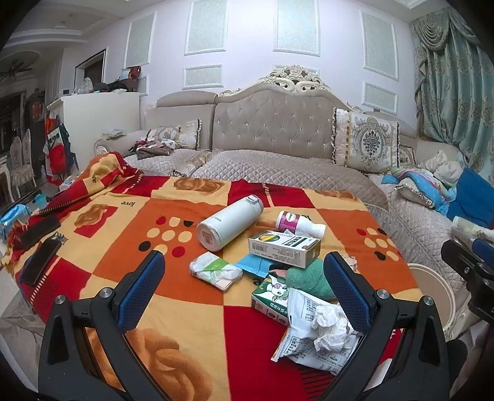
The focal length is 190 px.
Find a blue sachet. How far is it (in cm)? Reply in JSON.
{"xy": [256, 265], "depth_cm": 29.5}
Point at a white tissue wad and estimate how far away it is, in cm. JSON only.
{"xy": [330, 327], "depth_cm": 14.5}
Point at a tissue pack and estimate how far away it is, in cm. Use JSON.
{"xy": [215, 271], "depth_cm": 28.8}
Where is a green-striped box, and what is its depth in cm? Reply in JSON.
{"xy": [284, 248], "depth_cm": 25.2}
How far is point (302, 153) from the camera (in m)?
1.569
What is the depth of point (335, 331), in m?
0.140
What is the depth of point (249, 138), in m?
1.625
